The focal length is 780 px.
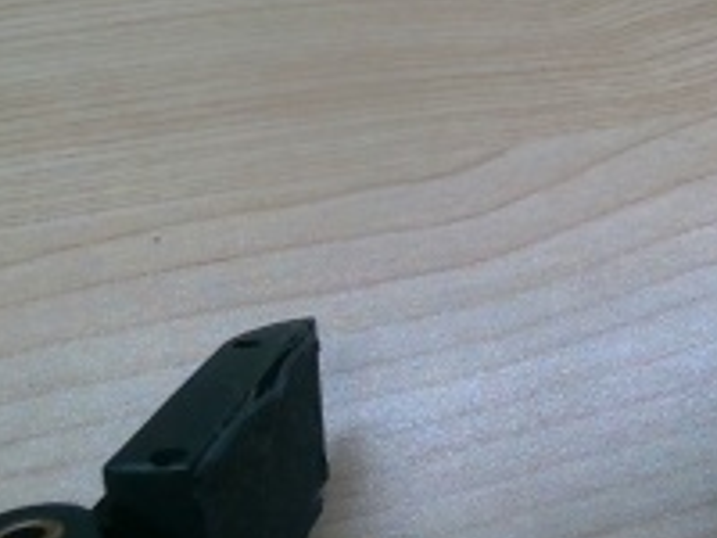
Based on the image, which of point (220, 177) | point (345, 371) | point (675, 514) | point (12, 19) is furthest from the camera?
point (12, 19)

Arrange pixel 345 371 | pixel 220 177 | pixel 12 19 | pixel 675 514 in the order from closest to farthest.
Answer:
pixel 675 514, pixel 345 371, pixel 220 177, pixel 12 19

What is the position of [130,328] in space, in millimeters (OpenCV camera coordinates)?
(-34, 9, 127)

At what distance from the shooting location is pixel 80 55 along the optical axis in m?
0.164

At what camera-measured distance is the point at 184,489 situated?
6.4cm

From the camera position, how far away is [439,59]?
0.496ft

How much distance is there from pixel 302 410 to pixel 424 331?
0.121ft

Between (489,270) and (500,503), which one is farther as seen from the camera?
(489,270)

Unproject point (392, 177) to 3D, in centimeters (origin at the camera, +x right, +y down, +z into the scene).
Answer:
(0.6, -1.6, 13.7)

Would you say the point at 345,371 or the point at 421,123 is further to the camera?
the point at 421,123

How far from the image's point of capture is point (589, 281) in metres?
0.119

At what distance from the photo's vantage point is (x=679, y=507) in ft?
0.320

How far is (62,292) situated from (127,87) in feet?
0.147

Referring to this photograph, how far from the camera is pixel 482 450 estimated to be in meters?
0.107

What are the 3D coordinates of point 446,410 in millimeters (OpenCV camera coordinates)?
(13, 20, 111)

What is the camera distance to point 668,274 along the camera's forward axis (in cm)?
11.8

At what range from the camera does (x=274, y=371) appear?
0.082 metres

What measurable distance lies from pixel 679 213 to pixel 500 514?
0.194 ft

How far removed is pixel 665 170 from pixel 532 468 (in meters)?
0.059

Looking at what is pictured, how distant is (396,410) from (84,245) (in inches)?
2.39

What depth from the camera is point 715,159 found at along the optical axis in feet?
0.423

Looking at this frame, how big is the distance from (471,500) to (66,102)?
0.350 ft
